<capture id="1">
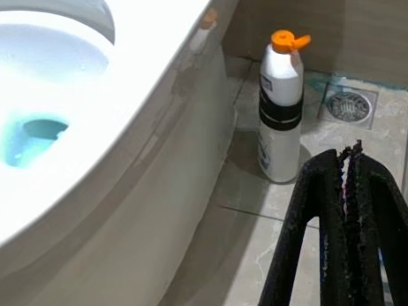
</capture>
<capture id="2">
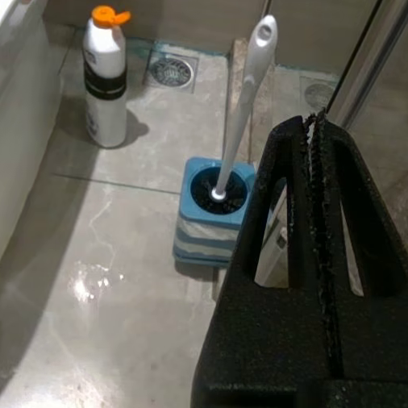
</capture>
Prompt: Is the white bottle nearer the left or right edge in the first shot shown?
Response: right

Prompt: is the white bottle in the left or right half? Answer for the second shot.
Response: left

